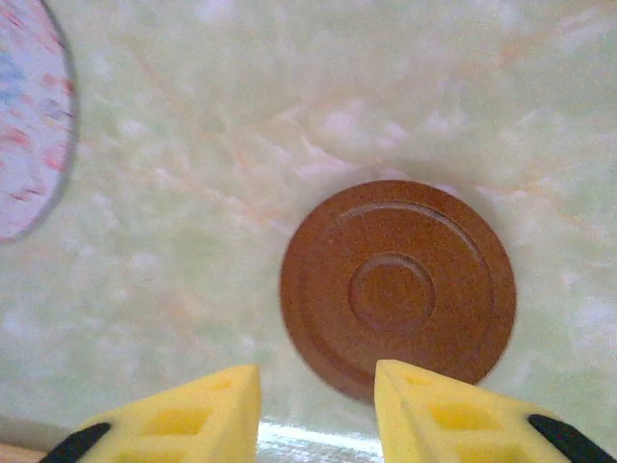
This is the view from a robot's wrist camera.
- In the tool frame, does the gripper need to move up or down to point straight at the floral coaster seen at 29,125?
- up
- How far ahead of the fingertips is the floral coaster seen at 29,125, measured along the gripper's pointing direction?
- approximately 0.174 m
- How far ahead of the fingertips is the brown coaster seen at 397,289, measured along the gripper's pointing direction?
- approximately 0.080 m
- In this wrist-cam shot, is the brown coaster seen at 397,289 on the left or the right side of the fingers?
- right
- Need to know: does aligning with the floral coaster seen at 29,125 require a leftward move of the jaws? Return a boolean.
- true
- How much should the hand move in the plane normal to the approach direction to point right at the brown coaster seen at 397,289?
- 0.039 m to the right / 0.027 m down
